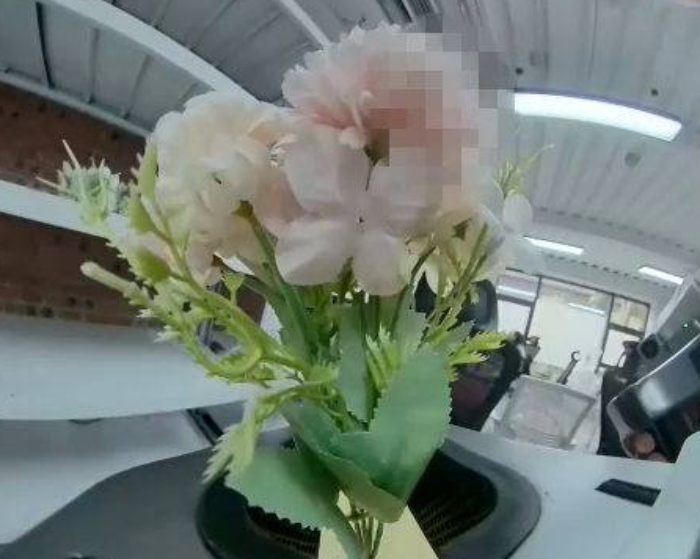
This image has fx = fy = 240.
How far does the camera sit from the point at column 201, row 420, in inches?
41.8 inches

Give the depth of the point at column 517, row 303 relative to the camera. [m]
4.505 metres

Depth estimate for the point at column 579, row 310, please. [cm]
369.1 centimetres

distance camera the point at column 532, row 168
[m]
2.162 metres

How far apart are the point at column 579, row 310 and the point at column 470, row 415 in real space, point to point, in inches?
212.2 inches

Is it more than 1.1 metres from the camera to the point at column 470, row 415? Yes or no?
no

